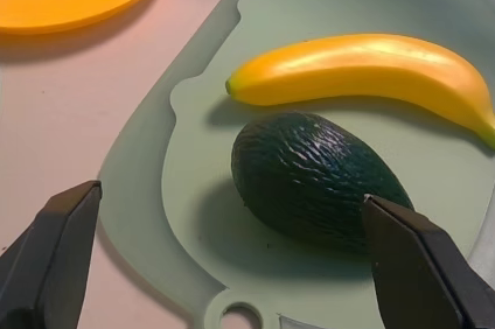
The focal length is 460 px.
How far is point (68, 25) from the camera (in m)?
0.302
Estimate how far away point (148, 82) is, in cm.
29.4
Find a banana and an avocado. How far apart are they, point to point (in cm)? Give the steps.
Banana: at (392, 67), depth: about 26.1 cm
Avocado: at (304, 173), depth: about 19.3 cm
Difference in the image plane: about 9.2 cm
Depth difference = 26.1 - 19.3 = 6.8 cm
Straight-line distance = sqrt(difference in the image plane^2 + depth difference^2) = sqrt(9.2^2 + 6.8^2) = 11.4 cm
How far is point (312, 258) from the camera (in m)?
0.224
